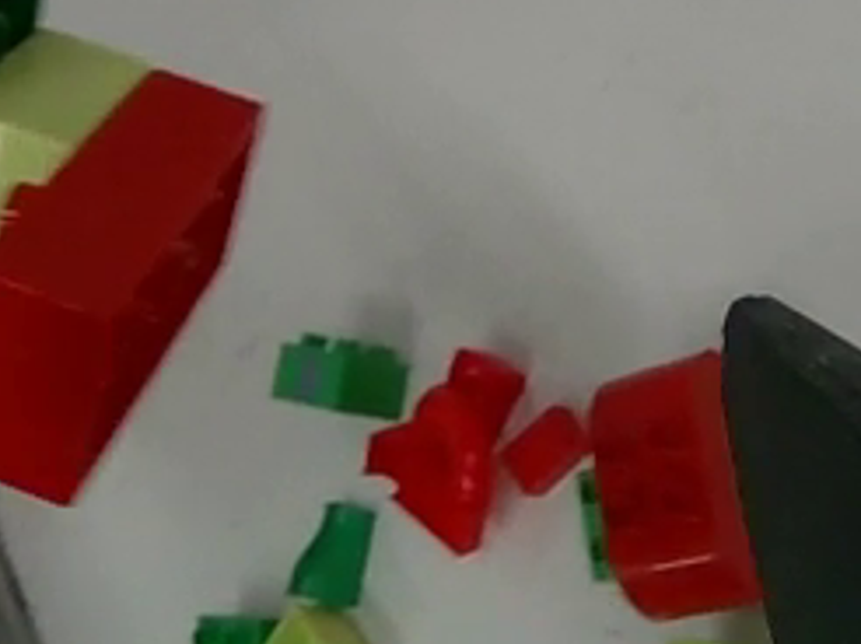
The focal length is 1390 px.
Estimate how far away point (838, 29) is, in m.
0.387
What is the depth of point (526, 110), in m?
0.456
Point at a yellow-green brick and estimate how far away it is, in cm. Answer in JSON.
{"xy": [22, 117], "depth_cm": 19.4}
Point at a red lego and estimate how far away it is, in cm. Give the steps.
Location: (677, 537)
Opposite edges: (648, 373), (692, 614)
Apparent size = sqrt((692 - 648)**2 + (614 - 373)**2) = 245 px
Real size ~ 5.9 cm
Depth = focal length * real size / apparent size = 1390 * 5.9 / 245 = 33.5 cm
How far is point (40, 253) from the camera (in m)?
0.174
